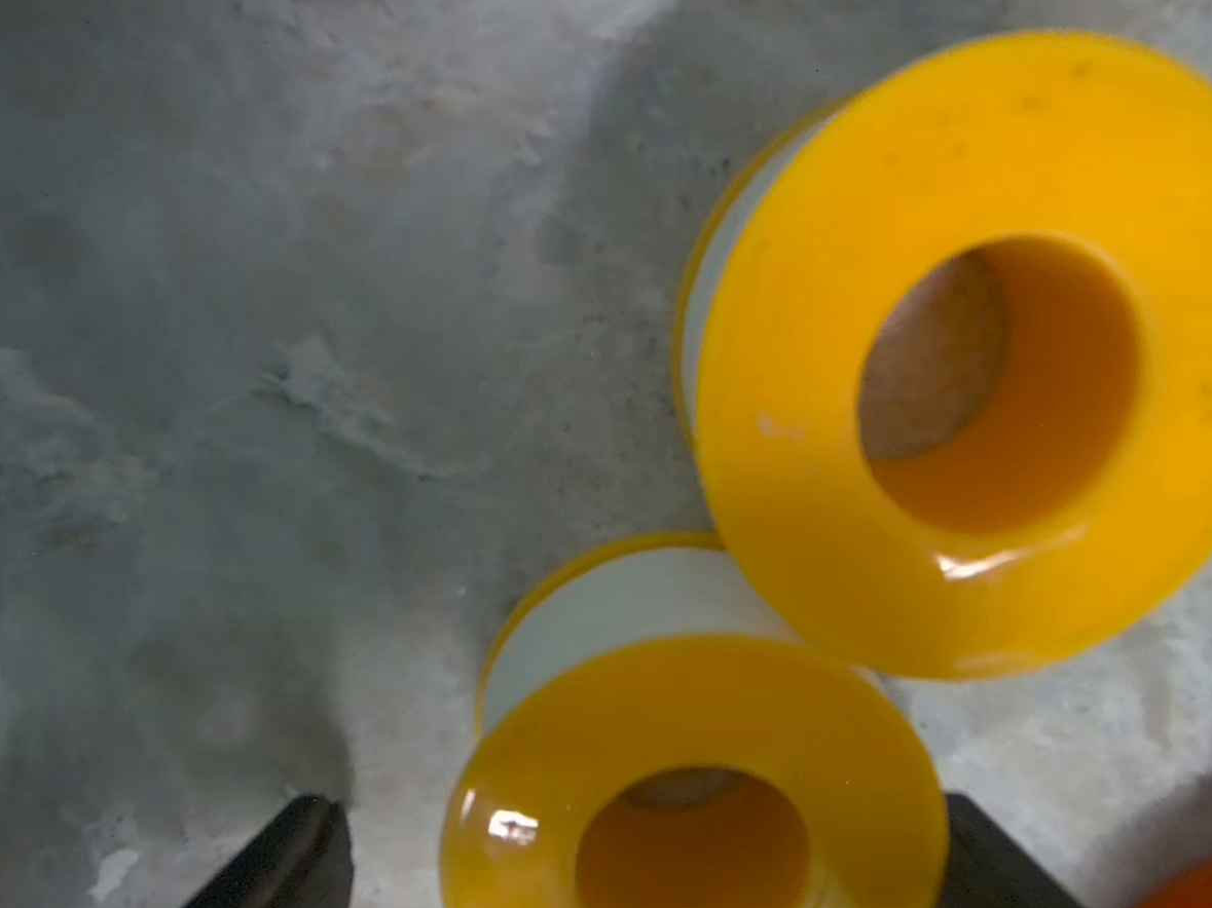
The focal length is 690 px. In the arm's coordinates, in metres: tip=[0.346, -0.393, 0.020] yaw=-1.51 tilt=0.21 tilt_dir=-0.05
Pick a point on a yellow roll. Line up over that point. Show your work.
Yellow roll: pixel (726, 899)
Spot straight below the gripper: (630, 818)
Error right in the image ≈ 0.012 m
Error up in the image ≈ -0.005 m
Image right, in the arm's axes = (cos(yaw), sin(yaw)) = (cos(-1.51), sin(-1.51)) = (0.061, -0.998)
Image up, in the arm's axes = (-sin(yaw), cos(yaw)) = (0.998, 0.061)
Move = error right * image right + error up * image up = 0.012 * (0.061, -0.998) + (-0.005) * (0.998, 0.061) = (-0.004, -0.012) m
New position = tip + move = (0.346, -0.393) + (-0.004, -0.012) = (0.342, -0.405) m
Length of the move = sqrt((-0.004)^2 + (-0.012)^2) = 0.013 m
Lined up before the move (within 0.02 m)? 0.013 < 0.02, so yes
